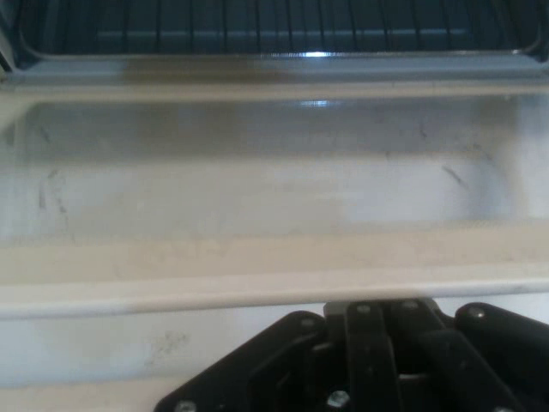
From the viewpoint of this photo, pixel (364,148) is 39.9cm away.
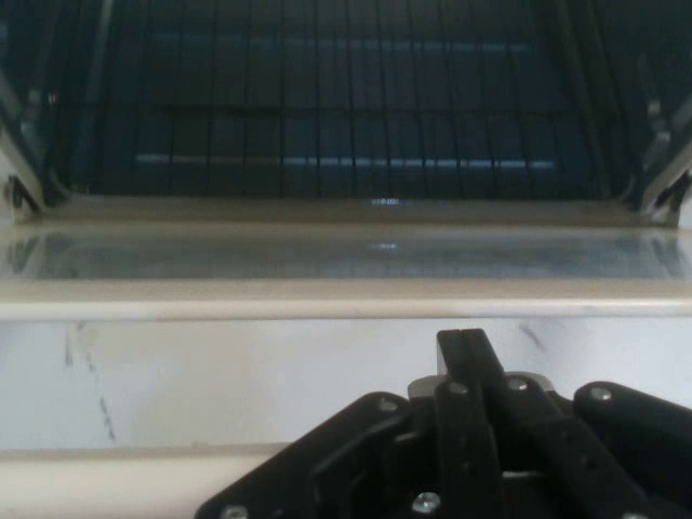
From the viewpoint of this photo, pixel (478,163) is 48.3cm away.
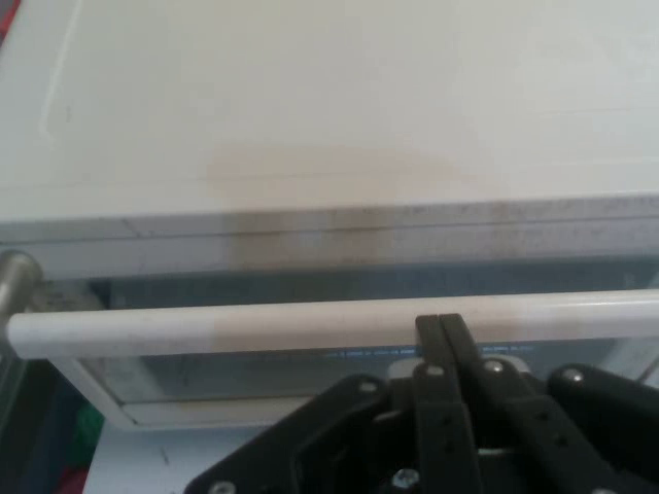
From the viewpoint of this photo, pixel (527,257) is 32.1cm away.
